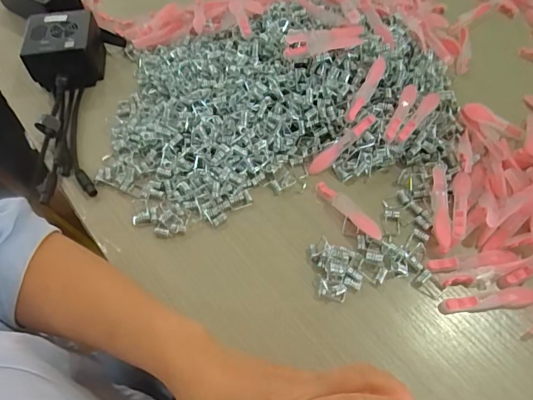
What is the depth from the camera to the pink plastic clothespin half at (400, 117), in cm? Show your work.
Opposite edges: (413, 84), (388, 142)
Physical span across the line of sight ≈ 6.2 cm
Span in the image = √((413 − 388)² + (142 − 84)²) = 63 px
Focal length ≈ 390 px
Depth = focal length × physical span ÷ span in the image = 390 × 6.2 ÷ 63 = 38.4 cm
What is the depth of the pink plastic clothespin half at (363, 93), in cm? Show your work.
Opposite edges: (384, 59), (347, 122)
Physical span across the line of sight ≈ 7.2 cm
Span in the image = √((384 − 347)² + (122 − 59)²) = 73 px
Depth = focal length × physical span ÷ span in the image = 390 × 7.2 ÷ 73 = 38.5 cm
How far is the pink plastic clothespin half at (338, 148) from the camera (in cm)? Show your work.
Opposite edges: (309, 174), (374, 115)
Physical span across the line of sight ≈ 8.5 cm
Span in the image = √((374 − 309)² + (174 − 115)²) = 88 px
Depth = focal length × physical span ÷ span in the image = 390 × 8.5 ÷ 88 = 37.7 cm
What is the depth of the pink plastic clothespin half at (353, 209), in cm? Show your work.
Opposite edges: (318, 182), (381, 239)
Physical span across the line of sight ≈ 7.7 cm
Span in the image = √((381 − 318)² + (239 − 182)²) = 85 px
Depth = focal length × physical span ÷ span in the image = 390 × 7.7 ÷ 85 = 35.3 cm
